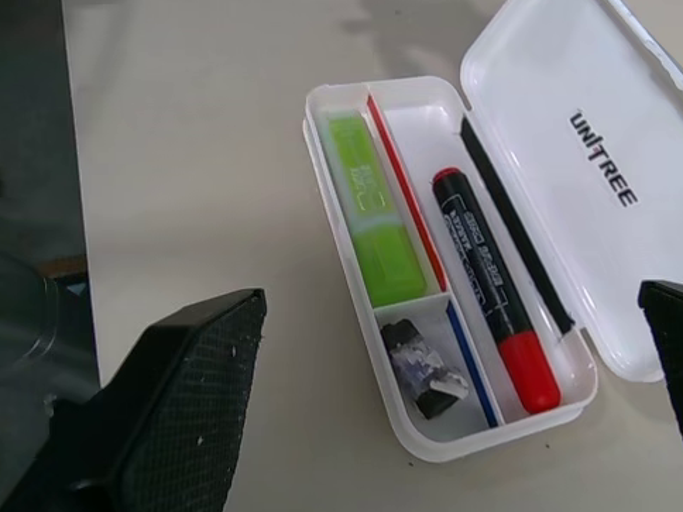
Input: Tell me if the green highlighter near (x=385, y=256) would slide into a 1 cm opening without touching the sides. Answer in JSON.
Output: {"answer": false}
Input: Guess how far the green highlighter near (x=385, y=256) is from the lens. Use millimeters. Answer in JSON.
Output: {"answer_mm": 247}
